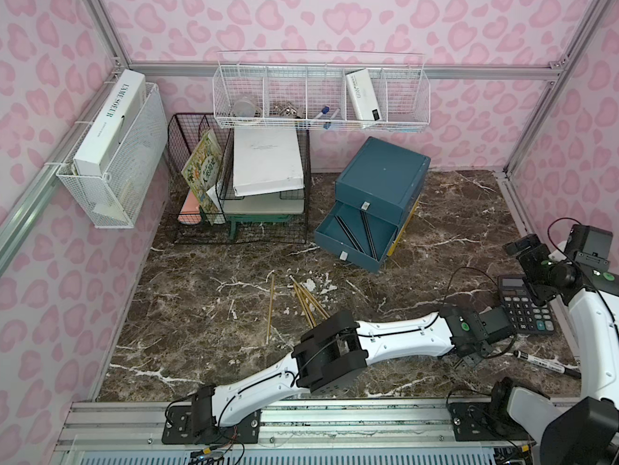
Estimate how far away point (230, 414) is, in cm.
61.7
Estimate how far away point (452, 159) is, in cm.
124.3
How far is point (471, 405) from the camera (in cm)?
76.6
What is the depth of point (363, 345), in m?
0.55
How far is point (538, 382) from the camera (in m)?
0.80
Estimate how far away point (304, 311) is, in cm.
91.1
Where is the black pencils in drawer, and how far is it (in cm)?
(353, 240), 95.1 cm
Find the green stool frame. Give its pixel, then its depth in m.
(233, 219), 0.977 m
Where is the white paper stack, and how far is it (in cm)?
(265, 162), 90.4 cm
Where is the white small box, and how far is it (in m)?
(360, 82), 0.926 m
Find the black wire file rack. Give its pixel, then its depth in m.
(226, 184), 0.949 m
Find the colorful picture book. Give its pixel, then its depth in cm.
(201, 172), 100.0 cm
